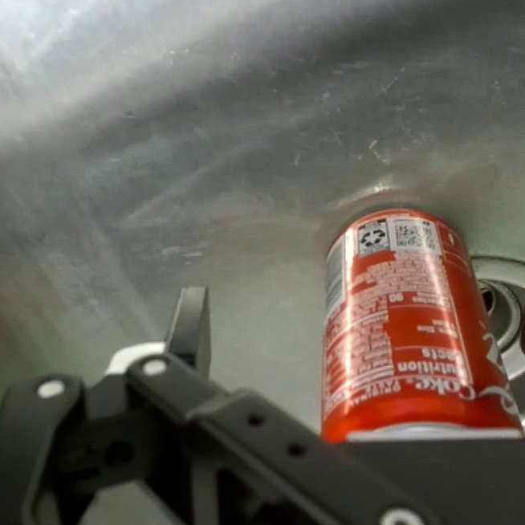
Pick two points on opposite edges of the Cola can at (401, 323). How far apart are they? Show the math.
True size ≈ 4.8 cm
Edge pixels: (325, 326), (488, 321)
Size in pixels = √((488 − 325)² + (326 − 321)²) = 163 px
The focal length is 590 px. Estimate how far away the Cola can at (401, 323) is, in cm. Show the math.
Distance = focal length × true size / size in pixels = 590 × 4.8 / 163 = 17.4 cm
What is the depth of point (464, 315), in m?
0.17
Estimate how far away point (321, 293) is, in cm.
24.5
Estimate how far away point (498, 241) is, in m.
0.23
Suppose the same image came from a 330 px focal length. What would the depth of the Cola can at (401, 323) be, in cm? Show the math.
Distance = focal length × true size / size in pixels = 330 × 4.8 / 163 = 9.7 cm
